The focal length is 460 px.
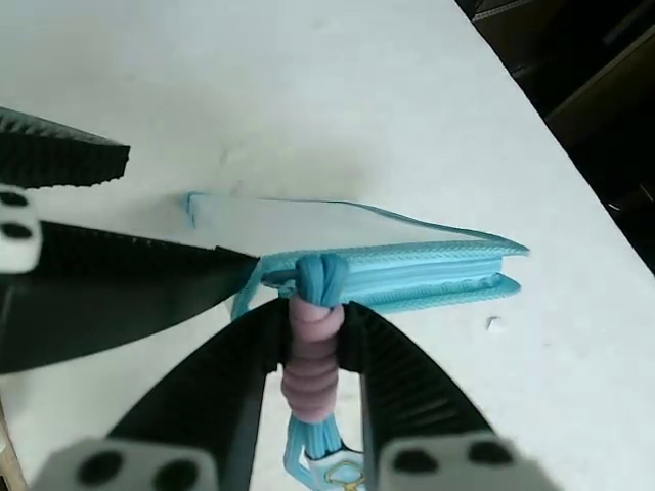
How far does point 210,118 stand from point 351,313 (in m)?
0.307

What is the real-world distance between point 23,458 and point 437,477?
0.308m

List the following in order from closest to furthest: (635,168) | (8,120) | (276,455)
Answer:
(8,120) → (276,455) → (635,168)

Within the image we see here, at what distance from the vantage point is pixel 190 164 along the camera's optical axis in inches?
14.56

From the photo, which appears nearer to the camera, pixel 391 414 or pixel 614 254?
pixel 391 414

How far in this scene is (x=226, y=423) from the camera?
87 mm

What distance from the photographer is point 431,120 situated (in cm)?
44.2

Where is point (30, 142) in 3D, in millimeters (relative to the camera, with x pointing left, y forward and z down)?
(95, 143, -32)

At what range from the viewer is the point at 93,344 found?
12.2 centimetres

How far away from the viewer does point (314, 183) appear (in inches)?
15.37

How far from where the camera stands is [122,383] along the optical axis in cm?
30.7

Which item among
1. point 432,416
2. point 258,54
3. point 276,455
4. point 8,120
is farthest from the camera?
point 258,54

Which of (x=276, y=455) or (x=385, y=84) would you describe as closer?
(x=276, y=455)

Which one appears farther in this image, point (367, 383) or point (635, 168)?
point (635, 168)

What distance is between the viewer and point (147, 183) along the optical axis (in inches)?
14.01

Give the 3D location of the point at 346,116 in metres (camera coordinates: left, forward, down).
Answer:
(-0.007, 0.421, -0.119)

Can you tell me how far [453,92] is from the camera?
460 millimetres

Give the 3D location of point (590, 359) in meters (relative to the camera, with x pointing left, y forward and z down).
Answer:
(-0.215, 0.396, 0.097)

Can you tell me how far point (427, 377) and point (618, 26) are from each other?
1.748m

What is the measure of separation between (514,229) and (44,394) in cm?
38.7

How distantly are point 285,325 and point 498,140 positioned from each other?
38.8cm

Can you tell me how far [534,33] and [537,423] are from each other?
1.246 m

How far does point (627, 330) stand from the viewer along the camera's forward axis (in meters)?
0.415
